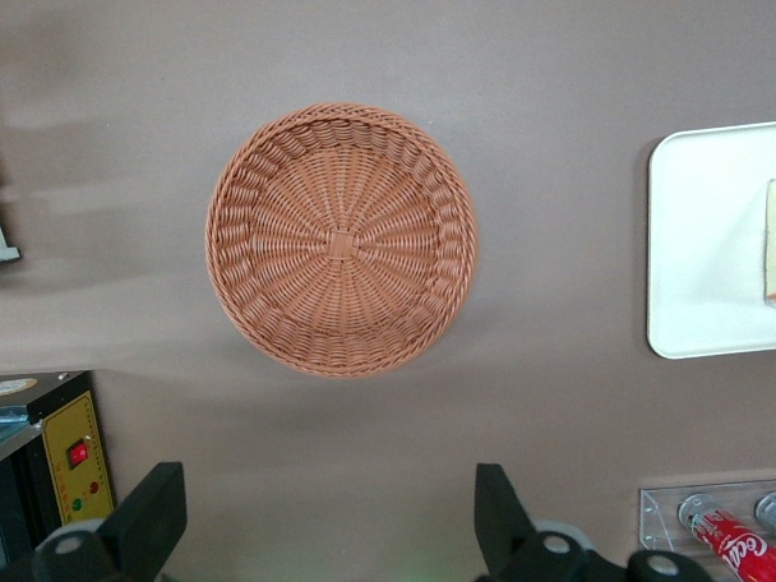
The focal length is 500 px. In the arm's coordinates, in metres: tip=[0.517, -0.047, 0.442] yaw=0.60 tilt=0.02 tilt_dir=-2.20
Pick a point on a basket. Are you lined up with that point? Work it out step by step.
Basket: at (340, 226)
Spot straight below the gripper: (367, 294)
Gap right in the picture ≈ -0.031 m
Gap up in the picture ≈ 0.079 m
Picture right, in the arm's axes = (cos(yaw), sin(yaw)) = (cos(0.60), sin(0.60)) = (0.825, 0.565)
Picture up, in the arm's axes = (-sin(yaw), cos(yaw)) = (-0.565, 0.825)
Move = gap right · picture right + gap up · picture up = -0.031 · (0.825, 0.565) + 0.079 · (-0.565, 0.825) = (-0.070, 0.048) m
Goal = tip + move = (0.517, -0.047) + (-0.070, 0.048) = (0.447, 0.001) m
Distance to move = √((-0.070)² + 0.048²) = 0.085 m
Lined up (within 0.02 m)? 0.085 ≥ 0.02, so no
